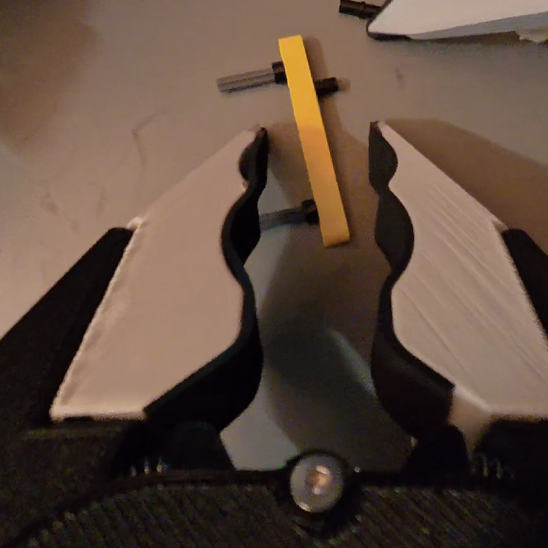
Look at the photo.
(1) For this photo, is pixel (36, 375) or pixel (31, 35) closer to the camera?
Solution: pixel (36, 375)
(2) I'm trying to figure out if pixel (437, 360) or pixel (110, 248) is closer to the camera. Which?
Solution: pixel (437, 360)
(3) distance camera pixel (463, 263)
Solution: 8.5 cm
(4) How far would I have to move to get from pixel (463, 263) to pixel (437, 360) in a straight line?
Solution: 2.3 cm
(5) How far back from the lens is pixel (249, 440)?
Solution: 14.9 cm
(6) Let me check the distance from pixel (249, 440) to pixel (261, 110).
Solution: 10.1 cm
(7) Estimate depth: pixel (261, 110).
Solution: 15.2 cm
